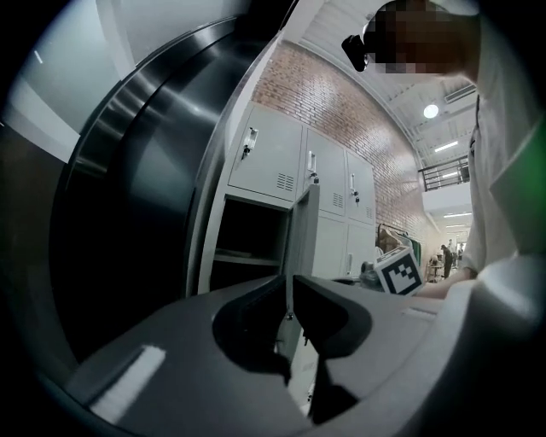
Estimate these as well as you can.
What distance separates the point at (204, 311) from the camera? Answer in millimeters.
51
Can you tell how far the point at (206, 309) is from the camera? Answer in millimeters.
54
